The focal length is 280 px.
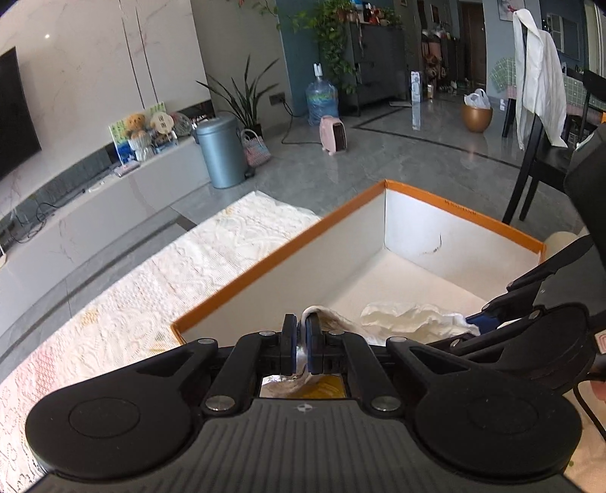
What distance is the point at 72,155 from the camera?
1.15 meters

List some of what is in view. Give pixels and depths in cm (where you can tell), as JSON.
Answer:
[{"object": "grey bin", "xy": [222, 150], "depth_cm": 145.4}, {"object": "lace tablecloth", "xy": [181, 265]}, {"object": "white garment", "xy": [534, 87]}]

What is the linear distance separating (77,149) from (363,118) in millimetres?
2299

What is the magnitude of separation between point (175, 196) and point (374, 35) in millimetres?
2380

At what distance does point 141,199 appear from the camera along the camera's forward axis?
4.562ft

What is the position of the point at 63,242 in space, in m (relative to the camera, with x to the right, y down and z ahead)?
(-1.288, -0.055, 1.101)

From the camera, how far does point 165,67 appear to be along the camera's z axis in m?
1.34

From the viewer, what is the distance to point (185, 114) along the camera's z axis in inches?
63.16

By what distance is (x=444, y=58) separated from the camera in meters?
3.46

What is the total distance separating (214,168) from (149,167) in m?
0.38

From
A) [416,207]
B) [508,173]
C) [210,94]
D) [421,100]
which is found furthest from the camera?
[421,100]

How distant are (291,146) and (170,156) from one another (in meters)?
0.89

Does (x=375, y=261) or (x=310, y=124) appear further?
(x=310, y=124)

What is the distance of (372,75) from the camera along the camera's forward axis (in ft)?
7.64

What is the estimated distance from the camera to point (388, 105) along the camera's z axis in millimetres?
2748

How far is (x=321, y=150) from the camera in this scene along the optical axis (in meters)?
1.82

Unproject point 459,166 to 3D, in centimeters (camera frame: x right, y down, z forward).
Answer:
(92.6, -51.9, 146.8)

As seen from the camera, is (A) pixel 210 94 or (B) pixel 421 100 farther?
(B) pixel 421 100
